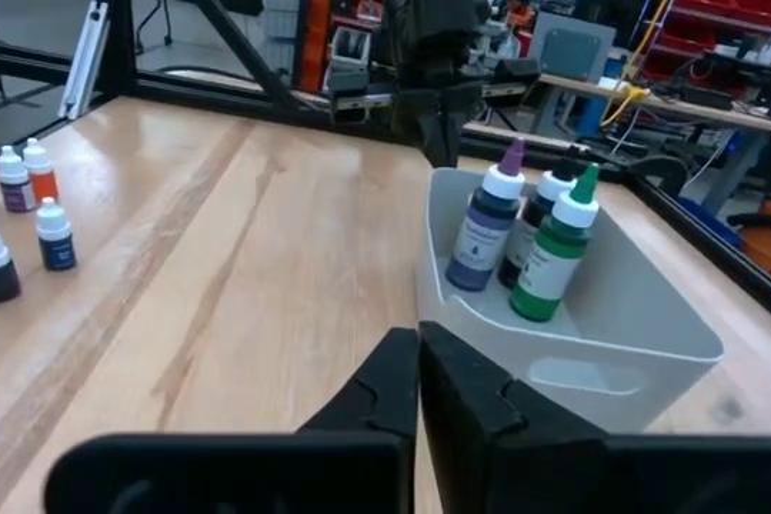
I want a half-size crop that includes the green-tipped bottle at (561, 237). Which half do I discard, left or right?
Left
Poking the green-tipped bottle at (561, 237) so it moves toward the image's vertical centre line: right or left side?
Right
